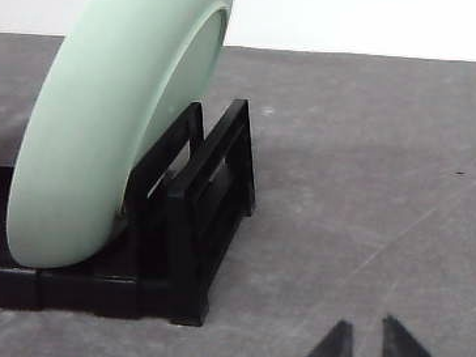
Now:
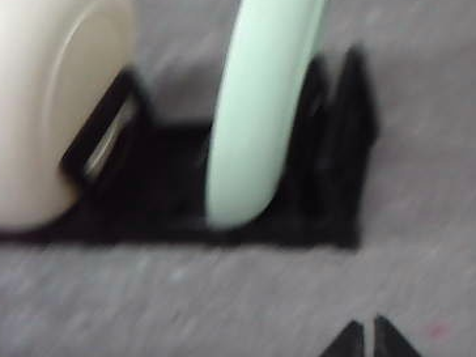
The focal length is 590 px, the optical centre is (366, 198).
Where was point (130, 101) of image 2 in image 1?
out of view
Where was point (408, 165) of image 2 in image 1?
[278, 243]
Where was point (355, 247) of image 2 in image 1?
[197, 321]
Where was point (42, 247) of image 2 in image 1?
out of view
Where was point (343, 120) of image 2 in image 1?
[207, 163]
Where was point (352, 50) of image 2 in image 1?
[233, 106]
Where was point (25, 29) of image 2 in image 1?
out of view
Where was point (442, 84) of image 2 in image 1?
[328, 175]
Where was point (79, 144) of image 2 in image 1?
out of view
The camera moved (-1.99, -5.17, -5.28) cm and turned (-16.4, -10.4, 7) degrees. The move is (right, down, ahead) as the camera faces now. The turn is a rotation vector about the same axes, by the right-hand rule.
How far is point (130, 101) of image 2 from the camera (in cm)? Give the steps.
Match in image 1: out of view, so can't triangulate
Depth: about 44.7 cm
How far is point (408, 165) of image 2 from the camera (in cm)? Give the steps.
Match in image 1: (278, 243)
Lens distortion: small
Without the rotation = (278, 243) rotated by (16.4, 10.4, -7) degrees = (381, 77)
Disparity in y = 77 - 165 = -88 px
Pixels from centre = 77 - 198 = -121 px
Depth = (focal length * move down - pixels from centre * move ahead) / disparity = (590 * (-5.17) - (-121) * (-5.28)) / (-88) = (-3050.3 - 638.88) / (-88) = -3689.18 / (-88) = 41.9 cm
